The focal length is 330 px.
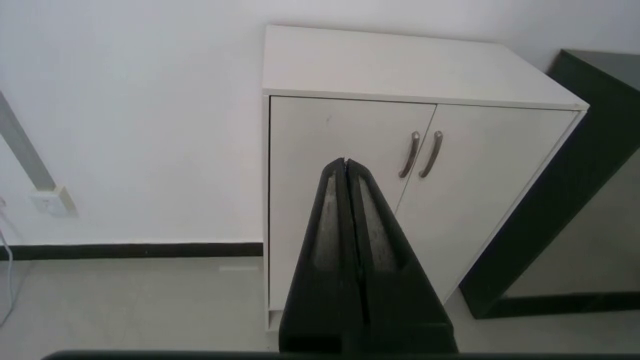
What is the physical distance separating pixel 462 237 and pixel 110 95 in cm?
77.5

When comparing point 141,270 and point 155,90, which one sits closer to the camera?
point 155,90

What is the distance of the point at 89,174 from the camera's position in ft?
2.600

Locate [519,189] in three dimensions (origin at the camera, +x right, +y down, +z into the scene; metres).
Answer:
(0.363, 0.009, 0.587)

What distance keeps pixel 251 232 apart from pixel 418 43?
27.03 inches

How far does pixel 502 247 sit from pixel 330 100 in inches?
27.76

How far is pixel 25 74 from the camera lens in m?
0.625

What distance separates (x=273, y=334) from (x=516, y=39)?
91.5 cm

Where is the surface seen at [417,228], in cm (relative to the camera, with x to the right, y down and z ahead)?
(19.0, 8.4, 62.7)

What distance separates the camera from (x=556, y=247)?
0.744 m

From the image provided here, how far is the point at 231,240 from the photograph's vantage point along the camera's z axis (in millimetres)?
1014

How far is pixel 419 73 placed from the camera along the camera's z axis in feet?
1.597

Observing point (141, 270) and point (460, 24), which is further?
point (141, 270)

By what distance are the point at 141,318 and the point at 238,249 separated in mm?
313

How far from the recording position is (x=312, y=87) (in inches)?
16.00

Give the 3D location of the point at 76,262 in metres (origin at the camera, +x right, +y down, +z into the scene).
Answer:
(-0.719, 0.232, 0.973)

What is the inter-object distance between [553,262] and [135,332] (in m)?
1.077

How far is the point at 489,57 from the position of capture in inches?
23.30

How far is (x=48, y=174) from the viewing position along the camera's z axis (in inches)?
30.72

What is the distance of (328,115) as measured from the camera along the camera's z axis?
43.0cm

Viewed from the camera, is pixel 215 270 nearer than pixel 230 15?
No
